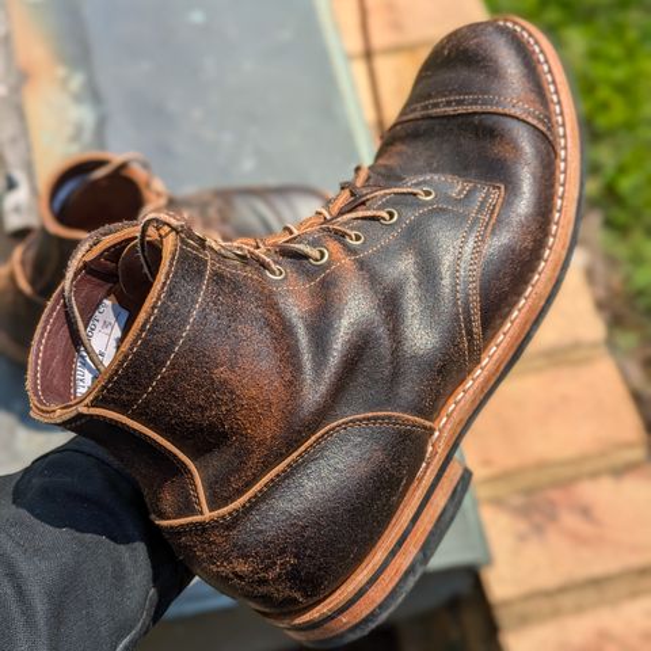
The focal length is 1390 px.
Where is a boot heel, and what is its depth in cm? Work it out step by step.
Location: (384, 567)
Endpoints: (311, 646), (471, 475)
Apparent span = sqrt((471 - 311)^2 + (646 - 475)^2) = 234 px
Physical span ≈ 9.9 cm
Depth = focal length * physical span / apparent span = 1390 * 9.9 / 234 = 58.8 cm
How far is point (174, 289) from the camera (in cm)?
49.8
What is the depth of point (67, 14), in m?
0.815
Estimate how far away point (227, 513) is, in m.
0.522
